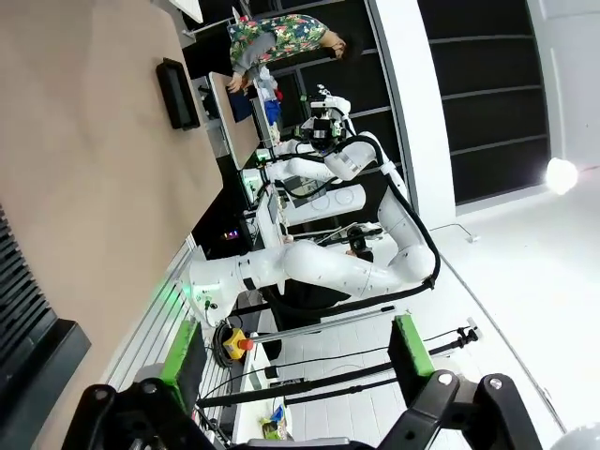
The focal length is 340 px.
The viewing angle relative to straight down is 86 degrees.
